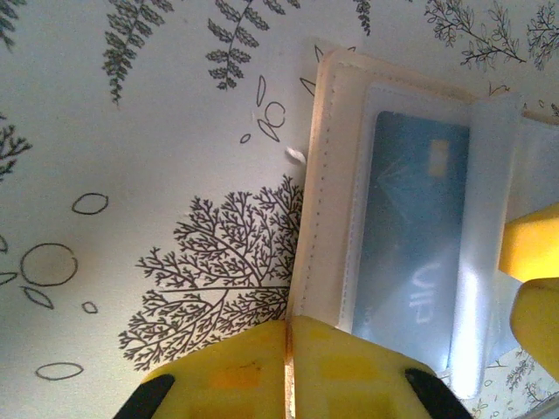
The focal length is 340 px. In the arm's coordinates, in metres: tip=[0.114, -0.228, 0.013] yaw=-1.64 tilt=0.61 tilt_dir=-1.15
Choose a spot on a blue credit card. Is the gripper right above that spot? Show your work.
Blue credit card: at (410, 249)
Going straight down, the gripper lands at: (285, 331)
Offset right in the picture ≈ 0.040 m
Offset up in the picture ≈ 0.019 m
Picture right, in the arm's axes = (cos(yaw), sin(yaw)) = (cos(-1.64), sin(-1.64)) = (-0.069, -0.998)
Picture up, in the arm's axes = (-sin(yaw), cos(yaw)) = (0.998, -0.069)
Move = offset right × picture right + offset up × picture up = 0.040 × (-0.069, -0.998) + 0.019 × (0.998, -0.069) = (0.016, -0.041) m
Target = tip + move = (0.114, -0.228) + (0.016, -0.041) = (0.130, -0.269) m
Distance to move = √(0.016² + (-0.041)²) = 0.044 m
Lined up (within 0.02 m)? 0.044 ≥ 0.02, so no
